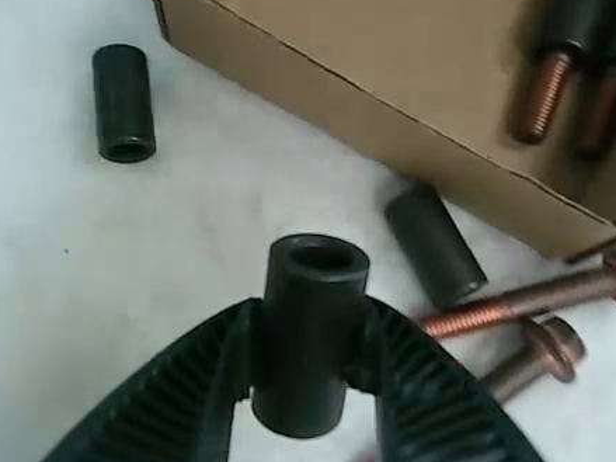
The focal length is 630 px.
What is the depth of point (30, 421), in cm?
18.5
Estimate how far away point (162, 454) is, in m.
0.088
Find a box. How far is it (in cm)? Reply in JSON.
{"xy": [322, 73], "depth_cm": 18.0}
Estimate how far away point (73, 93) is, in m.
0.222
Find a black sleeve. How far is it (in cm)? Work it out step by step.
Pixel: (310, 312)
Endpoints: (295, 436), (324, 235)
Span in the image = √((324 - 295)² + (436 - 235)²) = 203 px
Physical span ≈ 4.0 cm
Distance from the camera = focal length × physical span / span in the image = 630 × 4.0 / 203 = 12.4 cm
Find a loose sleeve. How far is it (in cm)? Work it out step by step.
Pixel: (122, 100)
Endpoints: (117, 43), (128, 164)
Span in the image = √((128 - 117)² + (164 - 43)²) = 121 px
Physical span ≈ 4.0 cm
Distance from the camera = focal length × physical span / span in the image = 630 × 4.0 / 121 = 20.8 cm
